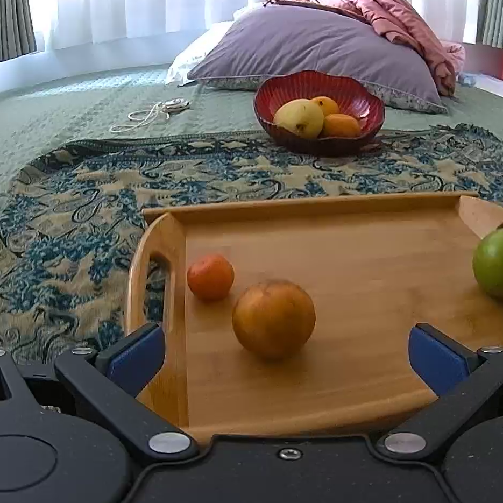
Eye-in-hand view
For the tray at (379, 262) to get to the large round orange fruit at (275, 313), it must be dragged across the image to the left.
The vertical direction in the picture that takes the large round orange fruit at (275, 313) to the red bowl at (307, 83) is up.
As the camera sees it, getting the tray at (379, 262) to the red bowl at (307, 83) takes a move of 46 millimetres to the left, 295 millimetres up and 349 millimetres forward.
the large round orange fruit at (275, 313) is the destination; in depth from the camera, the red bowl at (307, 83) goes closer
